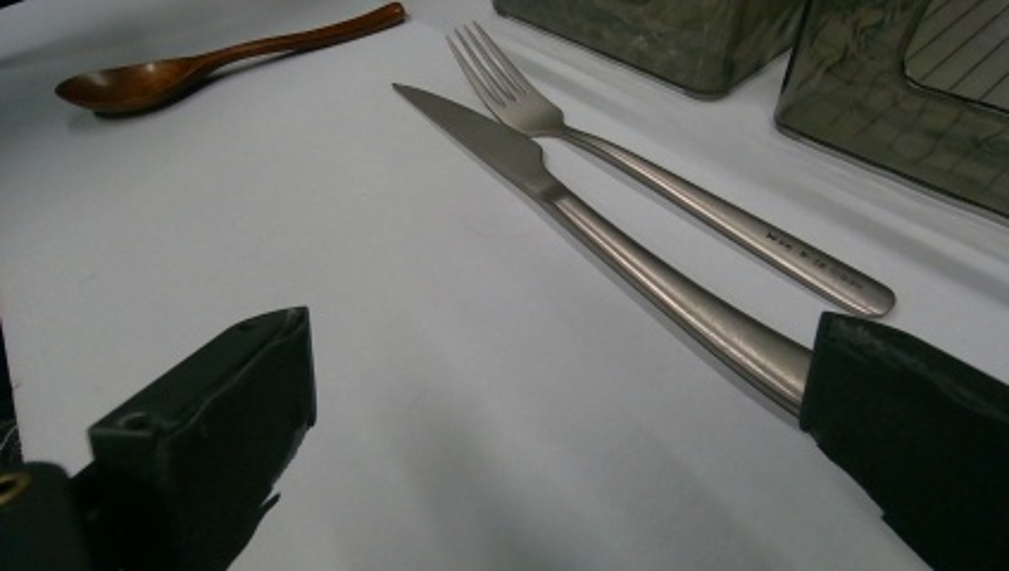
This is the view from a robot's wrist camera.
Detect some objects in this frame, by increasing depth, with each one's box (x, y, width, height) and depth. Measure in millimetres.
- silver metal knife: [395, 86, 414, 328]; 135 mm
- transparent gray plastic container: [776, 0, 233, 221]; 153 mm
- silver metal fork: [447, 24, 448, 292]; 235 mm
- brown wooden spoon: [55, 2, 350, 112]; 266 mm

